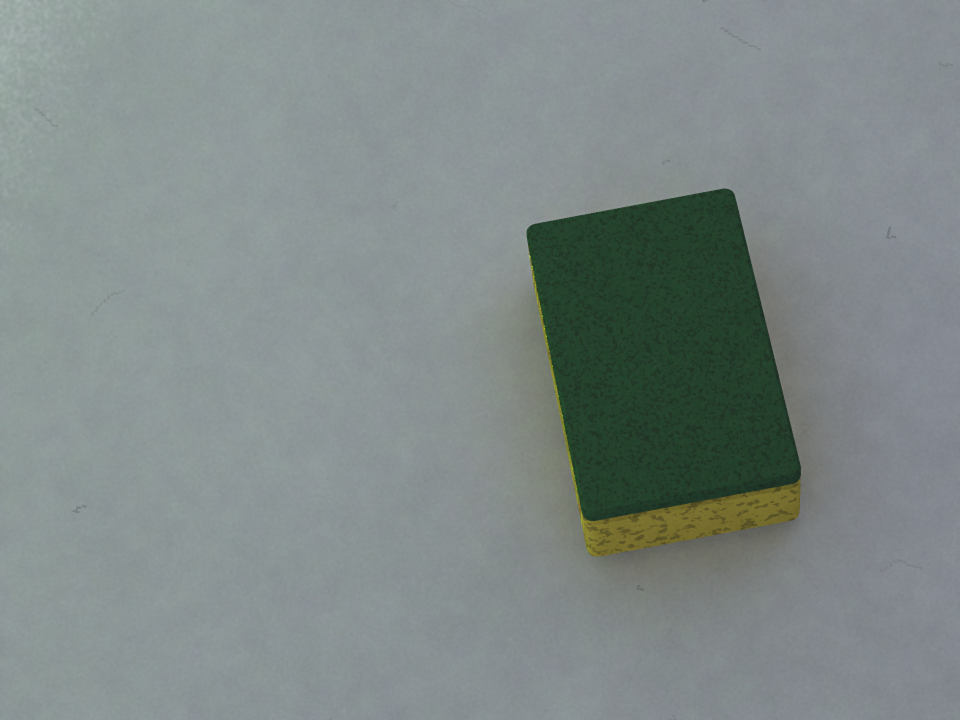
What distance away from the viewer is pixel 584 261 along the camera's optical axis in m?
0.86

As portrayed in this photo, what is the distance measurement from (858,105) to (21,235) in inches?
10.82

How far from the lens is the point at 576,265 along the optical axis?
865mm

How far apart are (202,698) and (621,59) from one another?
254 mm

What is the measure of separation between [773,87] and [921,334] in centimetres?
10.2

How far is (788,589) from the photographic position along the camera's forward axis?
846 mm

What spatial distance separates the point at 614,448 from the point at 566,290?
0.181 ft

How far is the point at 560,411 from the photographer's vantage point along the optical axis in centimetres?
86.0

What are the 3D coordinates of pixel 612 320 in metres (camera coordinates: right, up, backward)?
(0.040, 0.012, -0.855)

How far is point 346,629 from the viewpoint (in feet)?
2.80

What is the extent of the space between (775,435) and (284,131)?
0.21 m

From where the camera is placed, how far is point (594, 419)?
84.0 cm

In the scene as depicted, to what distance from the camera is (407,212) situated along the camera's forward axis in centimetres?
91.7

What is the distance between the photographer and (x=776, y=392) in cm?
83.9

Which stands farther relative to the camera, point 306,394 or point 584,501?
point 306,394

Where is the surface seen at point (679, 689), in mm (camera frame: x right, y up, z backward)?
(58, -97, -834)

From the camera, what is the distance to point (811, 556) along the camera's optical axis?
2.789ft

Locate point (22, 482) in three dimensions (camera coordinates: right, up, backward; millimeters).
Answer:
(-142, -38, -884)

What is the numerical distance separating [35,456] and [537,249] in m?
0.17
